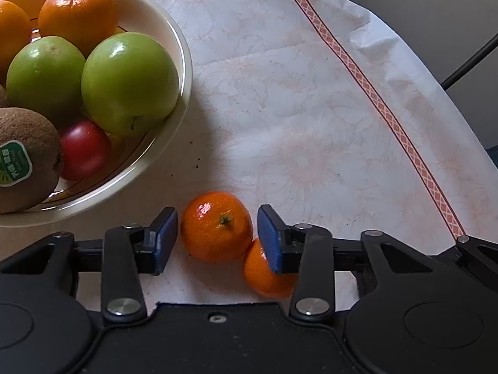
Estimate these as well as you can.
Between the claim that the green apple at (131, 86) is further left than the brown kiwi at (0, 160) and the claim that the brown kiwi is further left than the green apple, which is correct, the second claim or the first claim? the second claim
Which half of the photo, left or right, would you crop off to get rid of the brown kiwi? left
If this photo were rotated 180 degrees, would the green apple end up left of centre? no
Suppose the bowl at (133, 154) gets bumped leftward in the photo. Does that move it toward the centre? no
